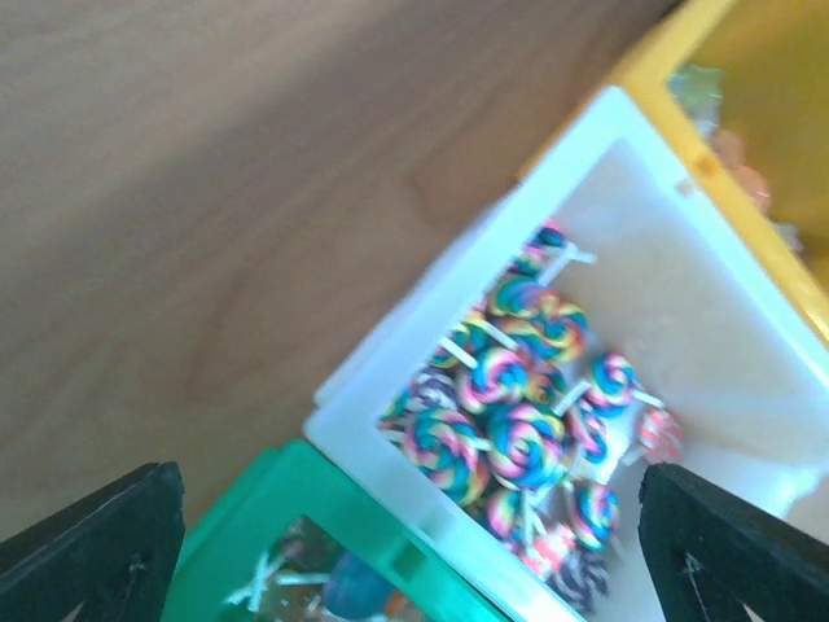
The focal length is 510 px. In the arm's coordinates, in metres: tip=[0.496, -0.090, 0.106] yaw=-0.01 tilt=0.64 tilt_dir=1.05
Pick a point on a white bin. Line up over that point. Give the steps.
White bin: pixel (678, 297)
Going straight down, the gripper lands at: (391, 481)
Gap right in the picture ≈ 0.100 m
Gap up in the picture ≈ 0.046 m
Picture right, in the arm's axes = (cos(yaw), sin(yaw)) = (cos(-0.01), sin(-0.01)) = (1.000, -0.010)
Picture up, in the arm's axes = (-sin(yaw), cos(yaw)) = (0.010, 1.000)
Move = gap right · picture right + gap up · picture up = 0.100 · (1.000, -0.010) + 0.046 · (0.010, 1.000) = (0.100, 0.045) m
New position = tip + move = (0.496, -0.090) + (0.100, 0.045) = (0.596, -0.045) m
Length of the move = √(0.100² + 0.045²) = 0.110 m
Already lined up (within 0.02 m)? 0.110 ≥ 0.02, so no
